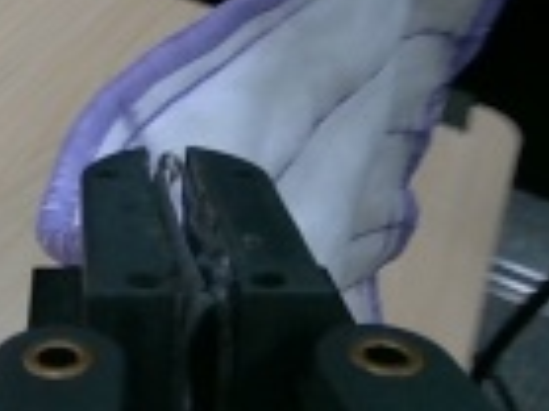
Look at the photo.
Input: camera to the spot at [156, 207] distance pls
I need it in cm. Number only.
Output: 9.5
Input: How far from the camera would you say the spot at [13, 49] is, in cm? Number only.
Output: 54.1
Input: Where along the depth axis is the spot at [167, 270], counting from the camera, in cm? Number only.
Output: 8.2
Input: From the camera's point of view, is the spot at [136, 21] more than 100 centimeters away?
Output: No
